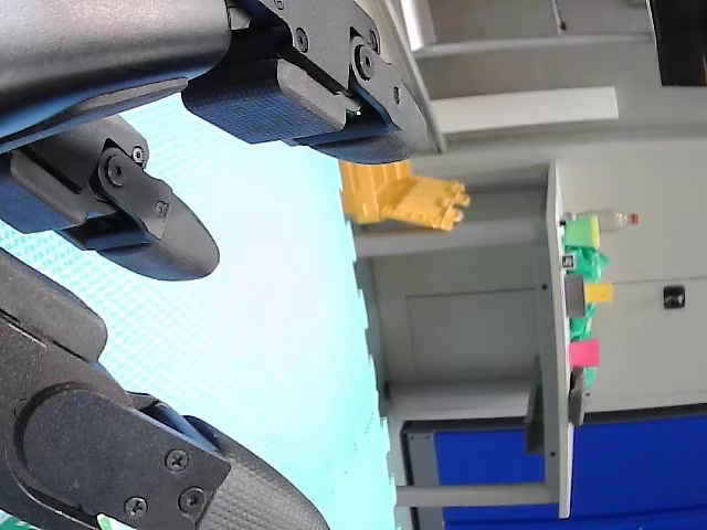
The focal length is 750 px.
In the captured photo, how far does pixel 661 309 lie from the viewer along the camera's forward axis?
2.332 m

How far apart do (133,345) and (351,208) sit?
1431 millimetres

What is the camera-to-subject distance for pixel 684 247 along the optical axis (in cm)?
222.8

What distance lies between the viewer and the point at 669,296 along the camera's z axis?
2305 millimetres

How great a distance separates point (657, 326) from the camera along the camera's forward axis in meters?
2.357

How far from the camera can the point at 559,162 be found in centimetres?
230.2

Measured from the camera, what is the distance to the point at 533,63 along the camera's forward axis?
2.369 metres

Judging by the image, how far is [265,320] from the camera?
0.439 metres

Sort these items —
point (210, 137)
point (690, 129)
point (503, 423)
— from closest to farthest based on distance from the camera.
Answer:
point (210, 137) < point (690, 129) < point (503, 423)

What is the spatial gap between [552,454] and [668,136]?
3.865 ft

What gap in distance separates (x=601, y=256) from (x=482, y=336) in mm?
669

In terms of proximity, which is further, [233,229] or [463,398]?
[463,398]

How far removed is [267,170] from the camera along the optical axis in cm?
46.1

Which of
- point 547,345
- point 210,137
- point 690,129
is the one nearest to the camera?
point 210,137

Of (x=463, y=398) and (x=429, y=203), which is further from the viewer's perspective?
(x=463, y=398)

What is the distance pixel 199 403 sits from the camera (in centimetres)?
35.9

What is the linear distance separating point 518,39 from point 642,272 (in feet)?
2.891

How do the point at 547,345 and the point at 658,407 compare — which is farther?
the point at 658,407

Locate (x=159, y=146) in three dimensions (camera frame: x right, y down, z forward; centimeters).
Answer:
(-7.1, -7.2, 34.2)

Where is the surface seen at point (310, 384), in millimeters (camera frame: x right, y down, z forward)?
(-1, 56, 492)

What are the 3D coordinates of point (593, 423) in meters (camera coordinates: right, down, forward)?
(1.050, 0.463, 2.583)

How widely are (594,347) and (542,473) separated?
1.100 meters

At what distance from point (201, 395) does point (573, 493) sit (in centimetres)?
269.7
